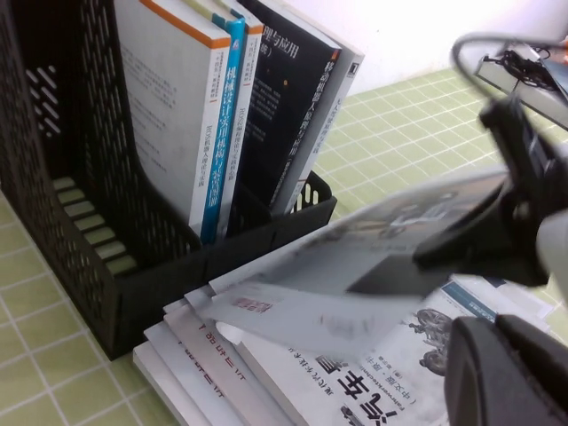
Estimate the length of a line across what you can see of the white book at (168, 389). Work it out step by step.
Real size ≈ 1.8 cm
Edges: (160, 396), (178, 382)
Apparent size = sqrt((178 - 160)^2 + (396 - 382)^2) = 23 px
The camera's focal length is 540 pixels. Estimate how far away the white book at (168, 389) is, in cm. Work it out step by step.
Depth = focal length * real size / apparent size = 540 * 1.8 / 23 = 42.3 cm
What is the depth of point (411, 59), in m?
0.980
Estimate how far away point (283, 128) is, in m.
0.521
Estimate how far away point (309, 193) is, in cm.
58.9
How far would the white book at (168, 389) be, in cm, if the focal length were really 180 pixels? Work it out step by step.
Depth = focal length * real size / apparent size = 180 * 1.8 / 23 = 14.1 cm
